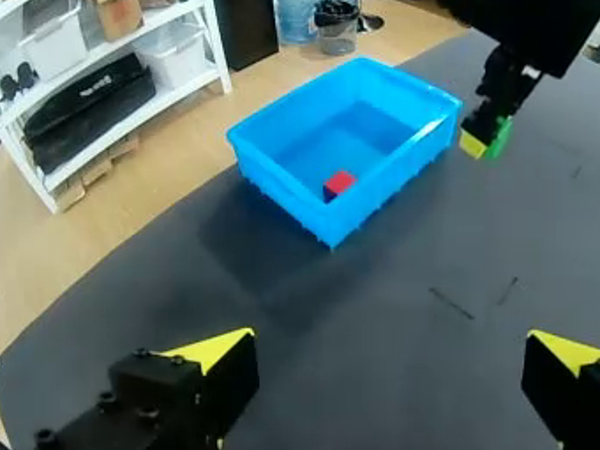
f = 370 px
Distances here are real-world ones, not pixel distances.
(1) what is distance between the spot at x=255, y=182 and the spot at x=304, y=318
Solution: 17.3 cm.
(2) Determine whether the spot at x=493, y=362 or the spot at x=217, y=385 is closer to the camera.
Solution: The spot at x=217, y=385.
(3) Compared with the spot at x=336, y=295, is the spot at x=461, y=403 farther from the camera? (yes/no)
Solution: No.
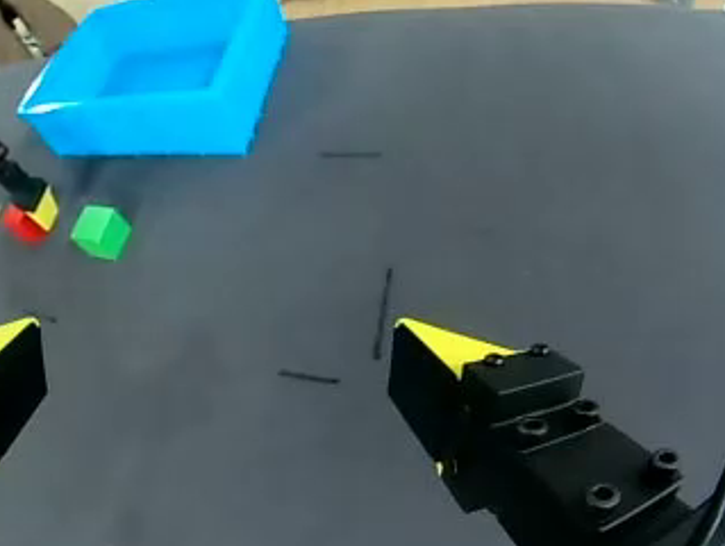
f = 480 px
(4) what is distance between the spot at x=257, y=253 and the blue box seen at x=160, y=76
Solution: 25.5 cm.
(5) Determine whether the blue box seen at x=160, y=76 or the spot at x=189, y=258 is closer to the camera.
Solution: The spot at x=189, y=258.
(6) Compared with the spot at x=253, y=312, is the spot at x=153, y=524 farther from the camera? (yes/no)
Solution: No.
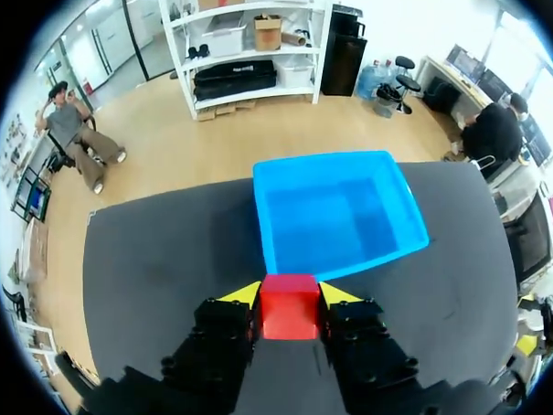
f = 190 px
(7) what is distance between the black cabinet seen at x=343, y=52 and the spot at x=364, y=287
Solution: 178.3 cm.
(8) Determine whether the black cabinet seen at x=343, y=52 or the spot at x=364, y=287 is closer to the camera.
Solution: The spot at x=364, y=287.
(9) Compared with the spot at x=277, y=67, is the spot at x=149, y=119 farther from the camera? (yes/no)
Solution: Yes.
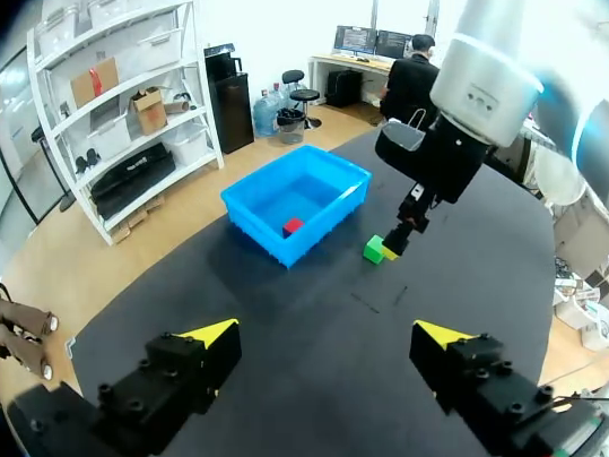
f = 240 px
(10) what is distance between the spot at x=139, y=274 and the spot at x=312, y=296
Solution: 137.0 cm.
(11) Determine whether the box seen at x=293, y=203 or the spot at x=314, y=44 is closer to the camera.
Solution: The box seen at x=293, y=203.
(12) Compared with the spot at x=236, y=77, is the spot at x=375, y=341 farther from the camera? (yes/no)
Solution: No.
